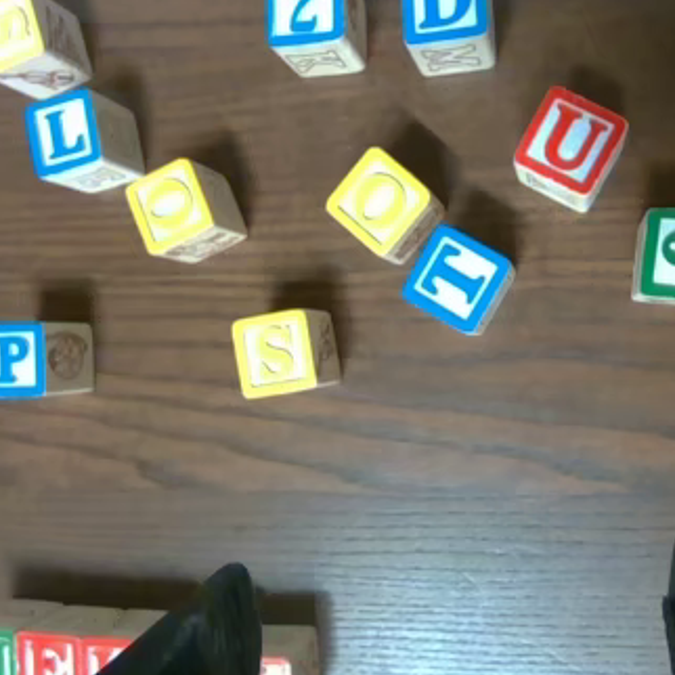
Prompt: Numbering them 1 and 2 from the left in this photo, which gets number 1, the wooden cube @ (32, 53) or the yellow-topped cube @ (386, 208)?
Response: the wooden cube

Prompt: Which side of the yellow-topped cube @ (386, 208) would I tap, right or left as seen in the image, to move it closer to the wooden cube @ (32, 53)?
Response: right

